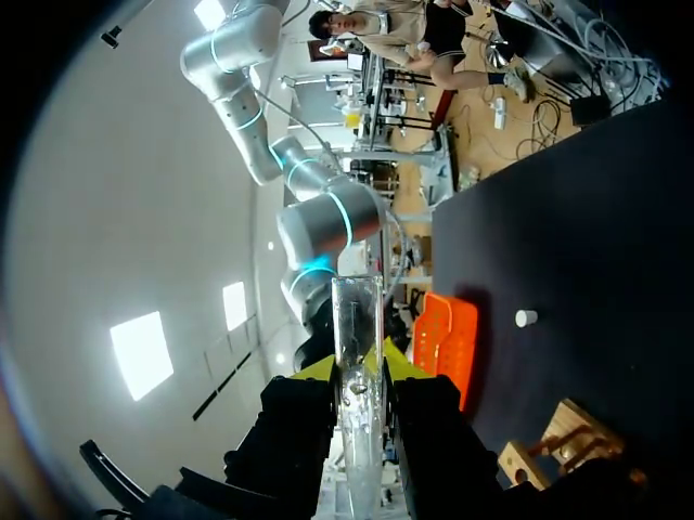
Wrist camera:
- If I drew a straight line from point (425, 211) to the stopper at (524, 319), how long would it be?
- 9.3 feet
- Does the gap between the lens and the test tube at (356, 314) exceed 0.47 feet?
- no
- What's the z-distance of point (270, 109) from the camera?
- 11.8 feet
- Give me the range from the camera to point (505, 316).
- 1.0 feet
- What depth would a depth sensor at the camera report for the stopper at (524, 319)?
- 0.8 feet
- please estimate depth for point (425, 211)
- 9.3 feet
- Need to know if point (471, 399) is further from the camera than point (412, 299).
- no
